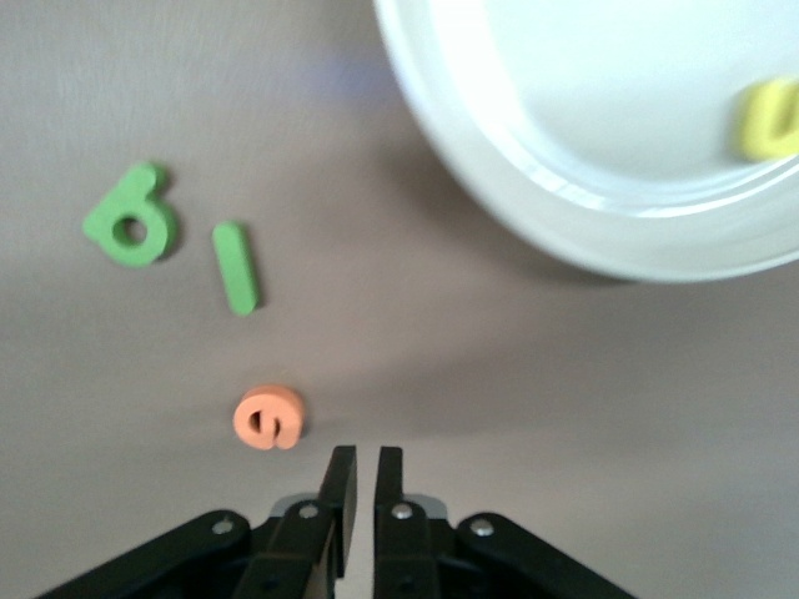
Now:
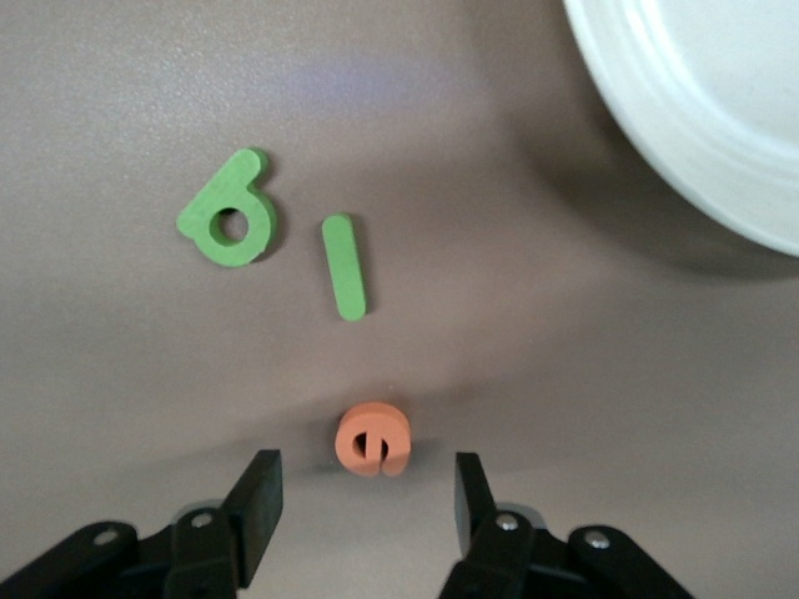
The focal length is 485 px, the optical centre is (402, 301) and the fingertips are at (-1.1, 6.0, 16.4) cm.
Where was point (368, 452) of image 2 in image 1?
[262, 429]
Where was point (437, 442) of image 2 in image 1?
[325, 419]
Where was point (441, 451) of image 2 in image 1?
[329, 427]
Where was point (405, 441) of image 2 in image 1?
[295, 419]
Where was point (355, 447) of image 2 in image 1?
[251, 424]
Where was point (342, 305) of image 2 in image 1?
[233, 301]
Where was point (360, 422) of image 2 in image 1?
[255, 402]
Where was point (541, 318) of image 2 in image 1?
[412, 315]
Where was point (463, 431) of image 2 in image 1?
[347, 409]
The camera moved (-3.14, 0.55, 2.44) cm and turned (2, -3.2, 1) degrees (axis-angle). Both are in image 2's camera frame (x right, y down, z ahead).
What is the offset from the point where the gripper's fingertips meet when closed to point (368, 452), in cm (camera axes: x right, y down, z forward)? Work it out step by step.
In image 1: (262, 429)
Lens distortion: small
Corrected for the turn = (262, 429) rotated by (-2, 3.2, -1) degrees = (292, 447)
Disparity in x = 292 - 368 = -76 px
Pixels from centre = 292 - 402 = -110 px
Depth = (focal length × move right - pixels from centre × move ahead) / disparity = (485 × (-3.14) - (-110) × 2.44) / (-76) = (-1522.9 - (-268.4)) / (-76) = -1254.5 / (-76) = 16.5 cm
Right of the camera = (x - centre x) × depth / focal length = (368 - 402) × 16.5 / 485 = -1.2 cm
Down from the camera = (y - centre y) × depth / focal length = (452 - 301) × 16.5 / 485 = 5.1 cm
From the fingertips = (right, down, depth) - fingertips = (-1.2, 5.1, 16.5) - (-1.1, 6.0, 16.4) = (-0.1, -0.9, 0.1) cm
If I closed now, would that point be between the fingertips? yes
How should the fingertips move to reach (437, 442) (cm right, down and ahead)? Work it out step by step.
In image 1: (325, 419)
Lens distortion: small
Corrected for the turn = (325, 419) rotated by (-2, 3.2, -1) degrees = (354, 437)
Disparity in x = 354 - 437 = -83 px
Pixels from centre = 354 - 402 = -48 px
Depth = (focal length × move right - pixels from centre × move ahead) / disparity = (485 × (-3.14) - (-48) × 2.44) / (-83) = (-1522.9 - (-117.12)) / (-83) = -1405.78 / (-83) = 16.9 cm
Right of the camera = (x - centre x) × depth / focal length = (437 - 402) × 16.9 / 485 = 1.2 cm
Down from the camera = (y - centre y) × depth / focal length = (442 - 301) × 16.9 / 485 = 4.9 cm
From the fingertips = (right, down, depth) - fingertips = (1.2, 4.9, 16.9) - (-1.1, 6.0, 16.4) = (2.3, -1.1, 0.5) cm
If I closed now, would that point be between the fingertips? maybe
